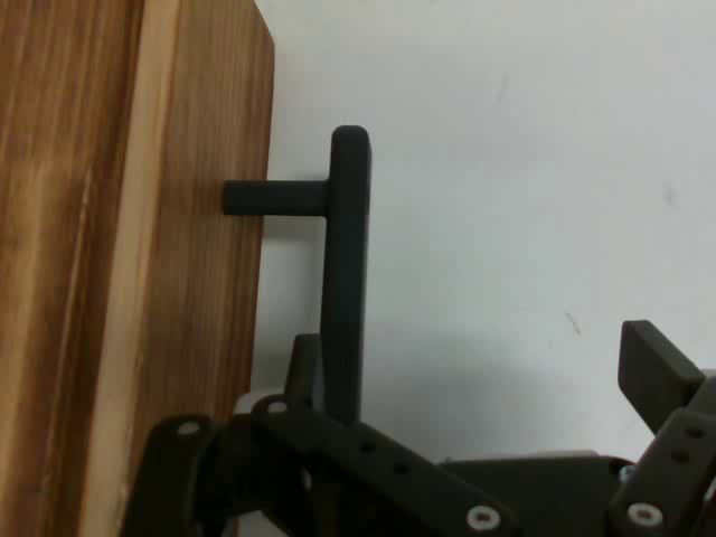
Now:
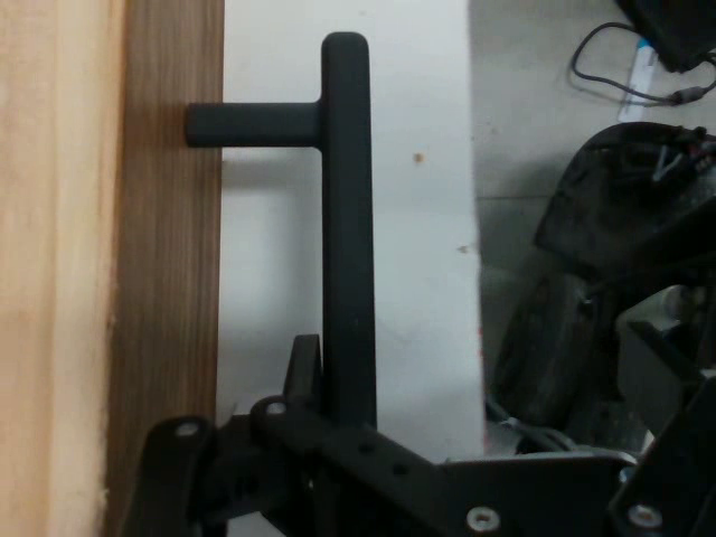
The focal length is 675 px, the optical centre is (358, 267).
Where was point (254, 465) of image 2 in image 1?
moved
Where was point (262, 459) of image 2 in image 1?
moved
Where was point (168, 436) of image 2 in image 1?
on the gripper
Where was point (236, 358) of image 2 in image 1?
out of view
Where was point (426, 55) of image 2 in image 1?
out of view
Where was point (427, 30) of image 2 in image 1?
out of view
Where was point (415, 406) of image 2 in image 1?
out of view
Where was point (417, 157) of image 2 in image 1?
out of view
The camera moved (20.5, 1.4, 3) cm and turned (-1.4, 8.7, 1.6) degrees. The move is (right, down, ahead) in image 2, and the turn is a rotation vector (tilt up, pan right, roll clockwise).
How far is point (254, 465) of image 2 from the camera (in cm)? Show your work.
Match in image 1: it moved, so can't triangulate
Estimated depth ≈ 12.7 cm
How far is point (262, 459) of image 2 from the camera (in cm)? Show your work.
Match in image 1: it moved, so can't triangulate
Estimated depth ≈ 12.7 cm
